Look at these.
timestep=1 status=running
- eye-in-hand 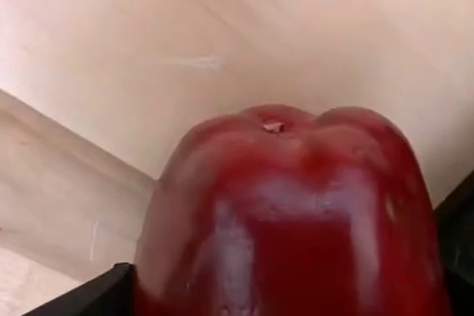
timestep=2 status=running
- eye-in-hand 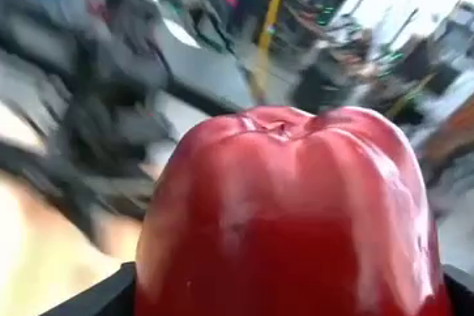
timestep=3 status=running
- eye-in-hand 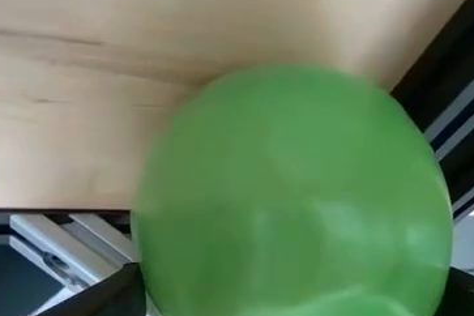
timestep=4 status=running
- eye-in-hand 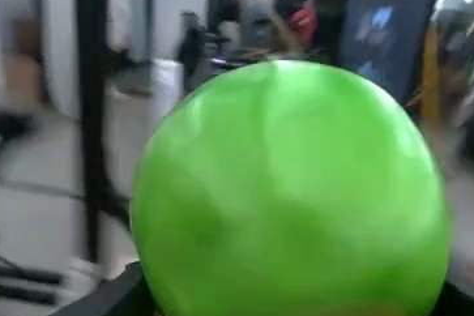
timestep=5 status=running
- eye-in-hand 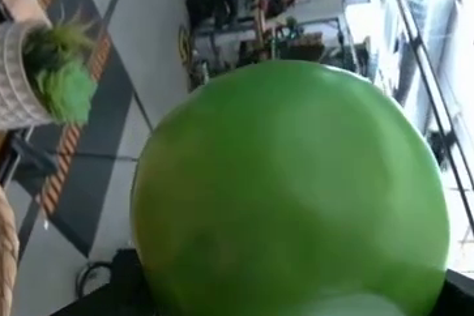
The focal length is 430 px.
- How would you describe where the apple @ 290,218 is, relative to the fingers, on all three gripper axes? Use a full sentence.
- To touch the apple @ 290,218, the robot must shift its gripper 4 mm left, 27 mm up and 24 mm back.
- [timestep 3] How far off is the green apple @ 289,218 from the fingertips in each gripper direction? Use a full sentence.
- Seen from the gripper's frame, the fingertips reach the green apple @ 289,218 by moving 4 mm left, 27 mm up and 24 mm back.
